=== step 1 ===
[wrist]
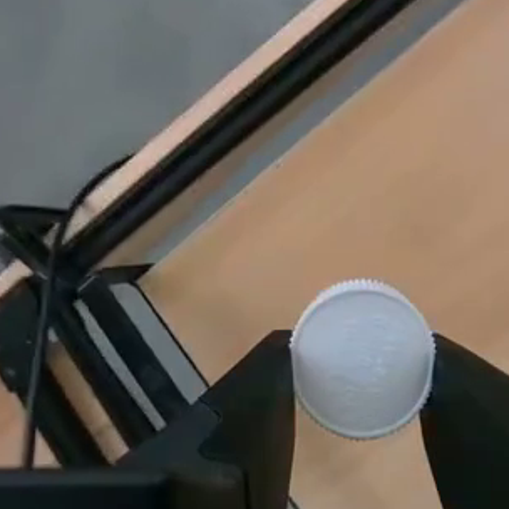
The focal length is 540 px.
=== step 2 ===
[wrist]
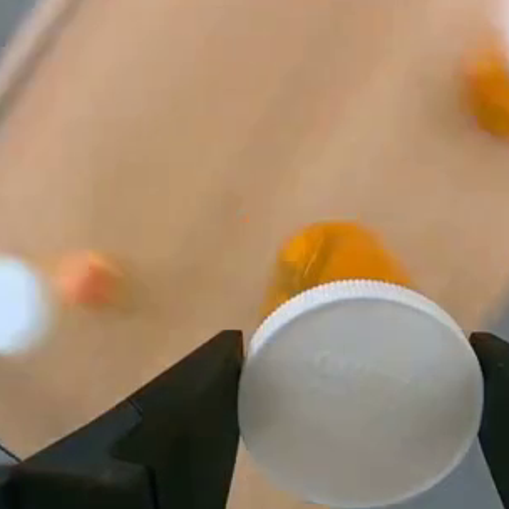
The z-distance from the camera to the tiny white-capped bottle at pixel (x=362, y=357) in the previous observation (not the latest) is ninety-one millimetres.
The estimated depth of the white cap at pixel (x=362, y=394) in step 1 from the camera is ninety-one millimetres.
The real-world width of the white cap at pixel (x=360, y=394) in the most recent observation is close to forty-two millimetres.
